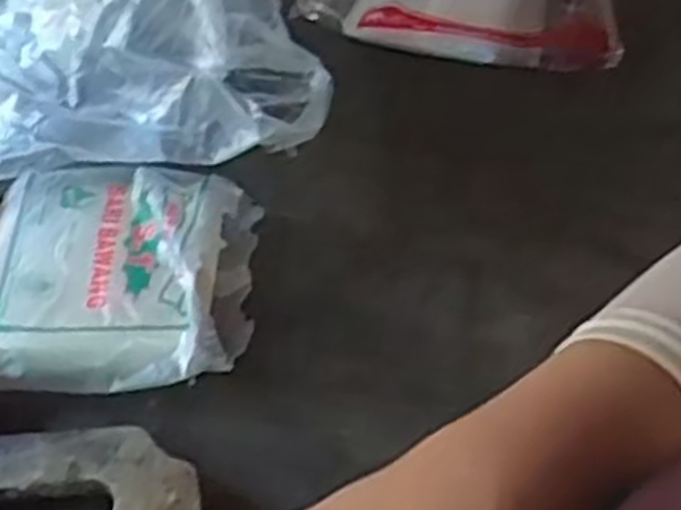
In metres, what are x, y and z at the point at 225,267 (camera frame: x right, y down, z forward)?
(-0.059, 0.006, 0.505)

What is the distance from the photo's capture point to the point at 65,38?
1.600ft

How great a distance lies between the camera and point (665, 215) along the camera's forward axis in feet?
1.79

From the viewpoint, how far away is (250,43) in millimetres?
506

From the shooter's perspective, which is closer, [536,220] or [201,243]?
[201,243]

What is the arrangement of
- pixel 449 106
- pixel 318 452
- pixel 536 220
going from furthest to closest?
pixel 449 106 > pixel 536 220 > pixel 318 452

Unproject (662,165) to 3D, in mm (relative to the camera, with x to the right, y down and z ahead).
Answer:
(182, -51, 573)

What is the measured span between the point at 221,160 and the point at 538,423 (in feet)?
0.69

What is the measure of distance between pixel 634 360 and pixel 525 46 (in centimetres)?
29.0

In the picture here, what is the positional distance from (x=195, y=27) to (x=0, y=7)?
11.6cm

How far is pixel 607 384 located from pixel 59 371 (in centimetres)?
23.9

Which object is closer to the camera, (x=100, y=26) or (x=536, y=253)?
(x=100, y=26)

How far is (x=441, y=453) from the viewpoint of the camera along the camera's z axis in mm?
351

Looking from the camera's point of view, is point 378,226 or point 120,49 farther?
point 378,226

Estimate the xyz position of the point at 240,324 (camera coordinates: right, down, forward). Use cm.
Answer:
(-4.8, 3.4, 48.1)

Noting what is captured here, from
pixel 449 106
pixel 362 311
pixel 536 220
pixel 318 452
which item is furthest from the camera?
pixel 449 106

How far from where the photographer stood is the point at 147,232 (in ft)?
1.57

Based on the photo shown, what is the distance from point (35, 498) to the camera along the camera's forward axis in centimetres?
41.3

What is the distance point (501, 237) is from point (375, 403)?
0.13 m

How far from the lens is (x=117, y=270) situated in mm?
464

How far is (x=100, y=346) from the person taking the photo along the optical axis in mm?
447

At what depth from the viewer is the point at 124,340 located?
44.6 cm

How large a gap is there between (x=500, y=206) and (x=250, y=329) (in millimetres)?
163
